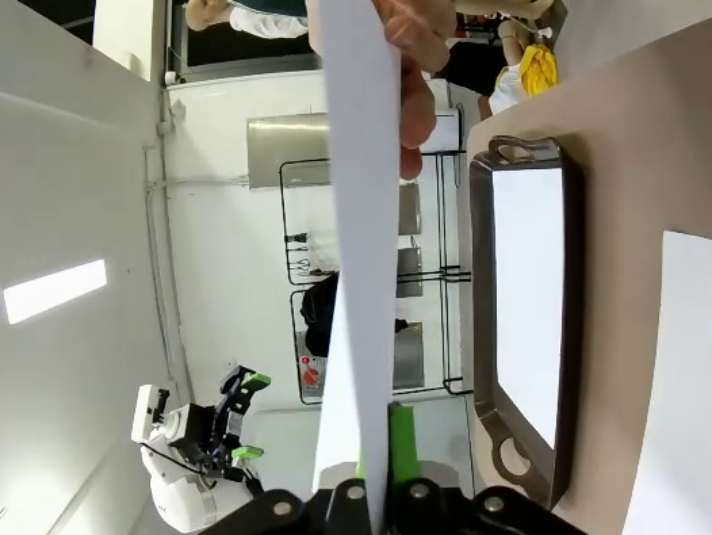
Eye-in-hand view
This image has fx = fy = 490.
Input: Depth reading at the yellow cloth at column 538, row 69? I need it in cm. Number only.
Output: 196.3
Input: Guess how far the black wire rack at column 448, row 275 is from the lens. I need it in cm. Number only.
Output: 423.0
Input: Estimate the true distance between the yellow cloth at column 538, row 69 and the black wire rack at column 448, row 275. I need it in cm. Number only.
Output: 242.9
